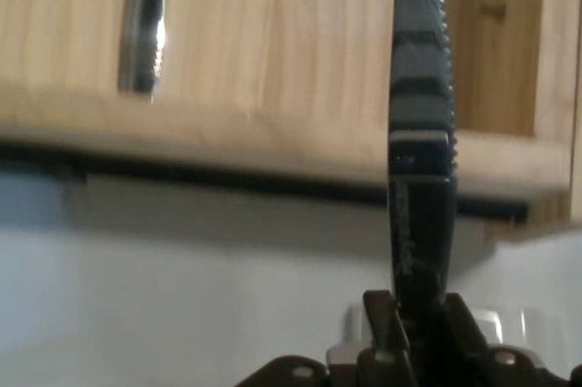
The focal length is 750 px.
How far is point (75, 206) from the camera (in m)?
0.370
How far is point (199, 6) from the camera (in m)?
0.371
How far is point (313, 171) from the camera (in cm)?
28.9
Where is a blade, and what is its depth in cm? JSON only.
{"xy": [421, 151], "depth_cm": 16.5}
